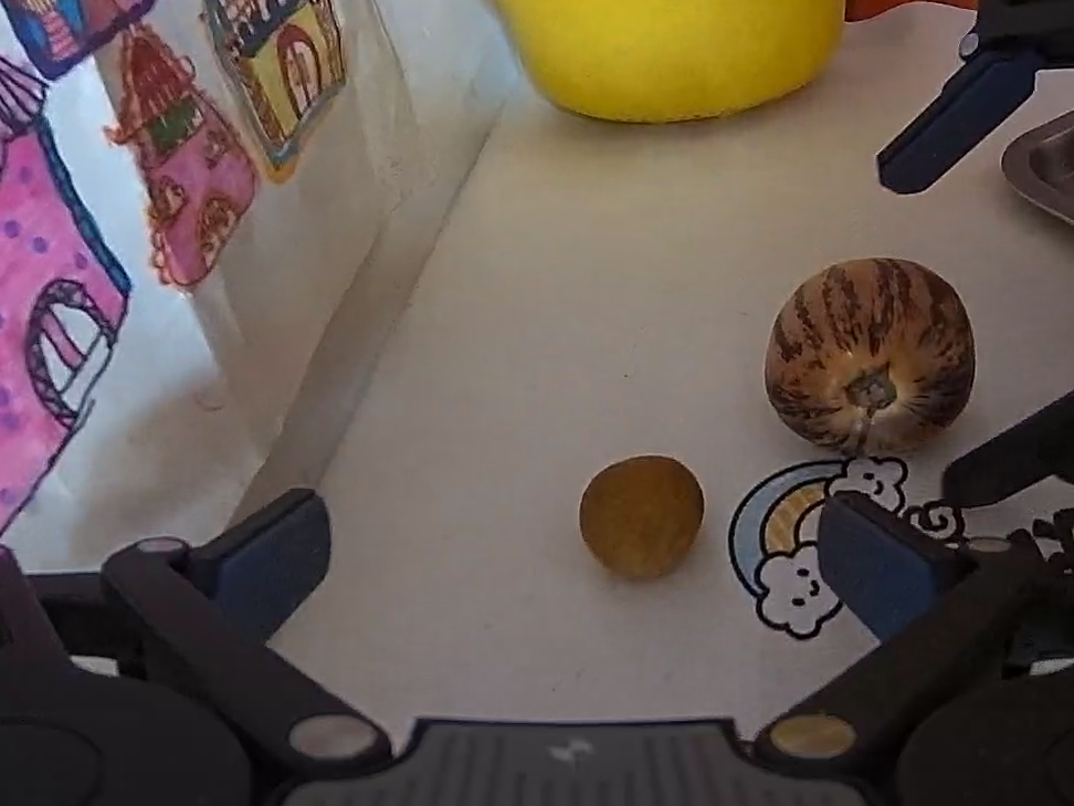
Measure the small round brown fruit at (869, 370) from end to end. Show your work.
Physical span ≈ 4.5 cm
Edges: (865, 260), (873, 453)
Apparent span = √((873 - 865)² + (453 - 260)²) = 193 px
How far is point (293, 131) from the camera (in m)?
0.220
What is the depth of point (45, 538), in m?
0.117
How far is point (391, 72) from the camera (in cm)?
31.1
